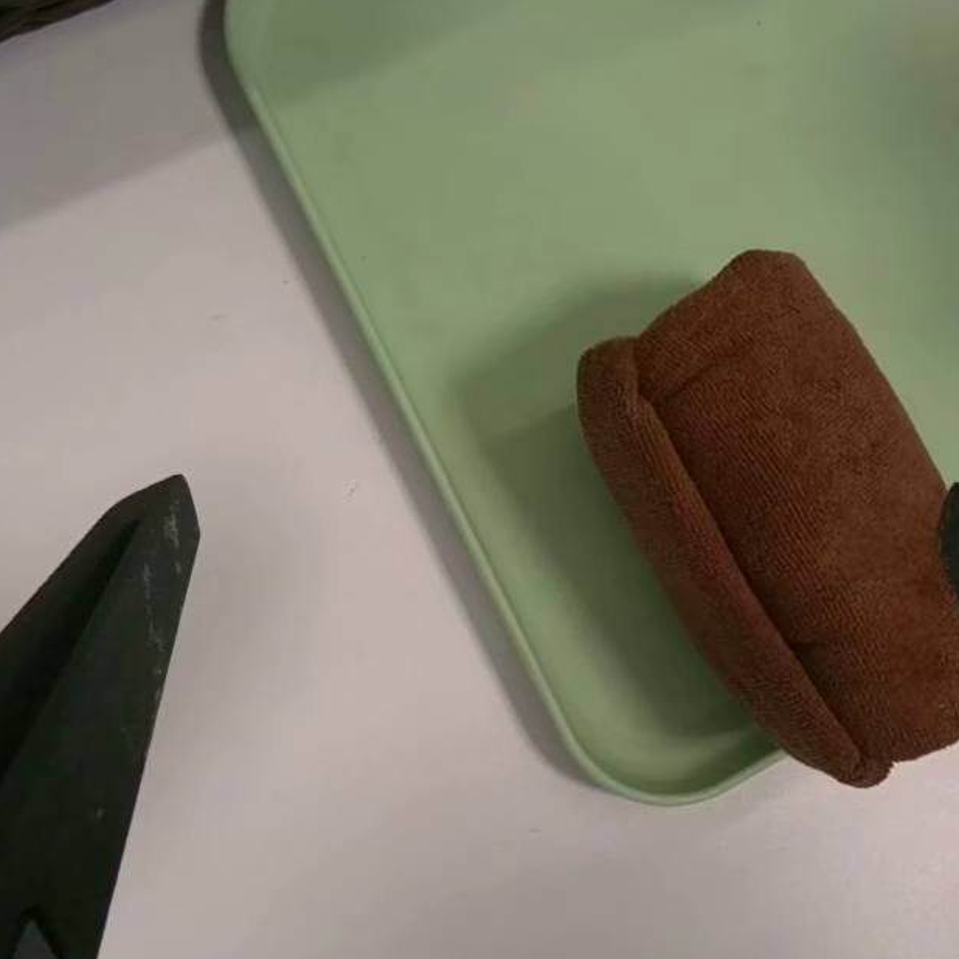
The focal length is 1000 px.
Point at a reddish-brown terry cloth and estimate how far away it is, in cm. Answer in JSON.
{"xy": [764, 461], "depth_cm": 23.1}
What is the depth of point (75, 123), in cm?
27.9
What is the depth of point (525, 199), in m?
0.294
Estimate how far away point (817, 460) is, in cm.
23.2
